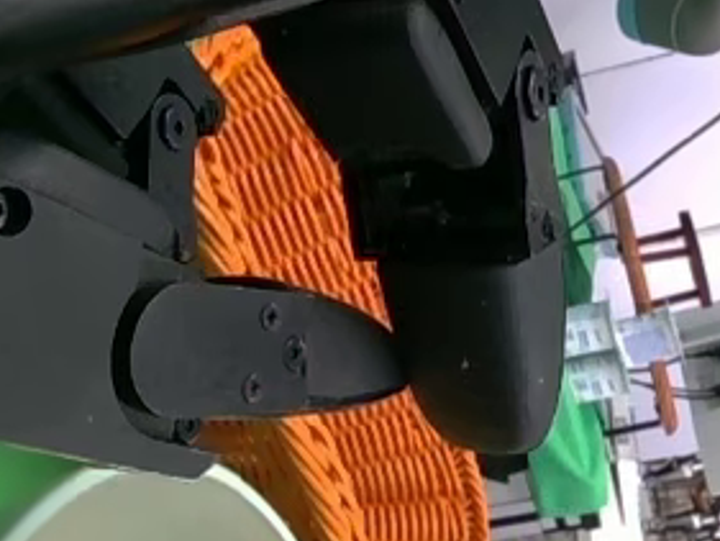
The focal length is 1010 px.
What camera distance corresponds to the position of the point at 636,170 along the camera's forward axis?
204.7 centimetres

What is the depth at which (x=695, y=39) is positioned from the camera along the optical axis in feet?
4.77

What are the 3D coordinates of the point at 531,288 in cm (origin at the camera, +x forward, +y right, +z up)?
(13.4, 2.3, -0.2)

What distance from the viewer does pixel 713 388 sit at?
1495 millimetres

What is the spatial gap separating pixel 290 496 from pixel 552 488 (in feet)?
2.48

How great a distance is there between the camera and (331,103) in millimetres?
118

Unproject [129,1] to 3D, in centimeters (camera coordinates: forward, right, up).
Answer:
(7.1, -1.6, 1.9)

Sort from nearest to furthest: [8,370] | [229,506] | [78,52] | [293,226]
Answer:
[78,52], [8,370], [229,506], [293,226]

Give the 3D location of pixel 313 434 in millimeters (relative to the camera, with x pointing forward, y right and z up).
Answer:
(316, -14, -50)

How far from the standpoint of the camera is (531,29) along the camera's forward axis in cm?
12.9

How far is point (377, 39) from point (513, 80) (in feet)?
0.07

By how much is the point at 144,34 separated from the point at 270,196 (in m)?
0.39

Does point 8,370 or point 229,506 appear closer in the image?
point 8,370

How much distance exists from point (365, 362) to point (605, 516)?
1.13 meters

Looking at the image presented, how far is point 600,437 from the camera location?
1.10 metres

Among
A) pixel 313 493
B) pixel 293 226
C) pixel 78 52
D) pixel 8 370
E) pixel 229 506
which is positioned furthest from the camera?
pixel 293 226

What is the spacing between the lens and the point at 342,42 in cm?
11.0

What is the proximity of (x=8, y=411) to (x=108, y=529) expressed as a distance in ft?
0.46

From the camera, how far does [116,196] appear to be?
0.349 feet

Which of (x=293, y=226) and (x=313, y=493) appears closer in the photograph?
(x=313, y=493)

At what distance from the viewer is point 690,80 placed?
1946 mm
